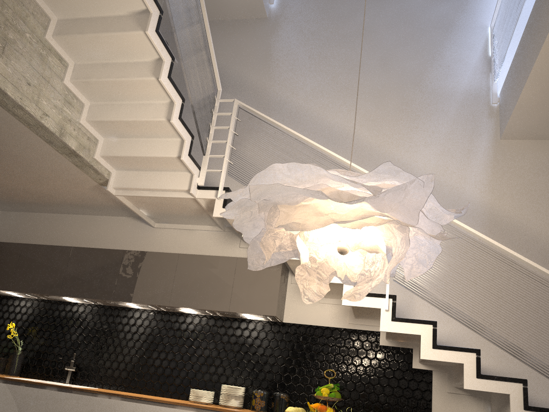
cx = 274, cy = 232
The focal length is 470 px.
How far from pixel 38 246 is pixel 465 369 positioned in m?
4.29

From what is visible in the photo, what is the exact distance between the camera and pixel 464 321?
11.1 feet

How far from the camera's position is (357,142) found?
5.10 metres

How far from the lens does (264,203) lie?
6.40ft

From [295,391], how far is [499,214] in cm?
255

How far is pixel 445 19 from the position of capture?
541 cm

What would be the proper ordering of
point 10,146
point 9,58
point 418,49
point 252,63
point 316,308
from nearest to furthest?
point 9,58
point 10,146
point 316,308
point 418,49
point 252,63

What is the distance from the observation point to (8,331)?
5165 millimetres

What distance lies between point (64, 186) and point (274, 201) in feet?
11.5

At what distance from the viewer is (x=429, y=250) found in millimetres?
2128

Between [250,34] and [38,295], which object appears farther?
[250,34]

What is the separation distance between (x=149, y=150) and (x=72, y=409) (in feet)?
7.65

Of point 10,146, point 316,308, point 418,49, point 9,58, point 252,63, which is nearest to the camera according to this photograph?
point 9,58

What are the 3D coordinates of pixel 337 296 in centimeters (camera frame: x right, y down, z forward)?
(59, 60, 443)

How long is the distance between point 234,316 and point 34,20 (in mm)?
2916

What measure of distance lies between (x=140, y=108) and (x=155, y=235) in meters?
1.72

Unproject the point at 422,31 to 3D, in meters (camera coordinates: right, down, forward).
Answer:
(1.69, -2.29, 5.42)

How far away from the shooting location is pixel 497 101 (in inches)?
193

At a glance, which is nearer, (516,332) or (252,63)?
(516,332)

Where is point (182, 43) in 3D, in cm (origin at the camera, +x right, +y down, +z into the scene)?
(-72, -147, 370)

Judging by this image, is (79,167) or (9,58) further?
(79,167)

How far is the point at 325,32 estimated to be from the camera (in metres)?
5.69

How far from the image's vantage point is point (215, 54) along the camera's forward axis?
19.4 feet
